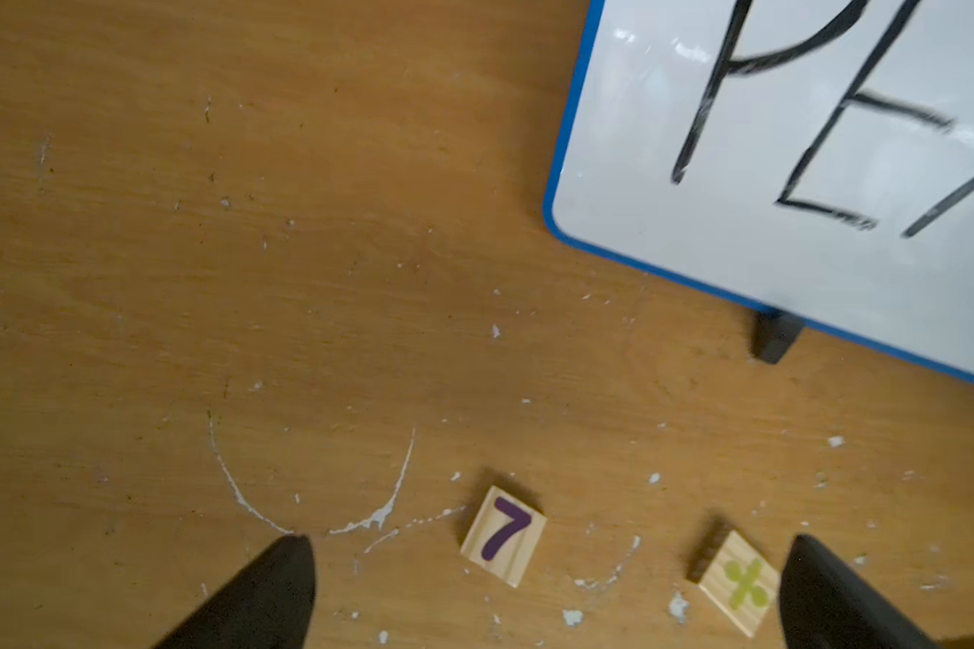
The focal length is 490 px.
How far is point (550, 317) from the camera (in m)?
0.265
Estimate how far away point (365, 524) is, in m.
0.223
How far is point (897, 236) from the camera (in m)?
0.221
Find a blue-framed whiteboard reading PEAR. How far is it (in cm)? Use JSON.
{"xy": [888, 124], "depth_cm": 19.9}
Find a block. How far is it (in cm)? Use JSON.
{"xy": [507, 529], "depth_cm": 21.6}
